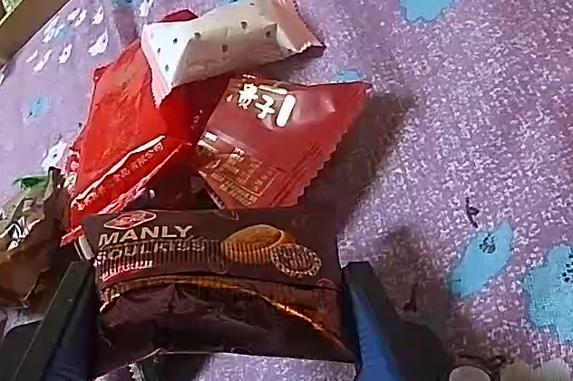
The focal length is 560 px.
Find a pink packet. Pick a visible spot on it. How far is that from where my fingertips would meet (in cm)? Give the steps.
Where the fingertips would meet: pixel (221, 285), depth ≈ 12.9 cm
Pink packet: pixel (265, 29), depth ≈ 20.1 cm
Forward = object depth - fingertip depth = 20.1 - 12.9 = 7.2 cm
Right of the fingertips ≈ 1.7 cm
Down from the fingertips ≈ -7.4 cm
Total distance = √(forward² + right² + down²) = √(7.2² + 1.7² + (-7.4)²) = 10.5 cm
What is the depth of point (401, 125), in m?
0.15
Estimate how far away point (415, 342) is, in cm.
8.5
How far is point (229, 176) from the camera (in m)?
0.17
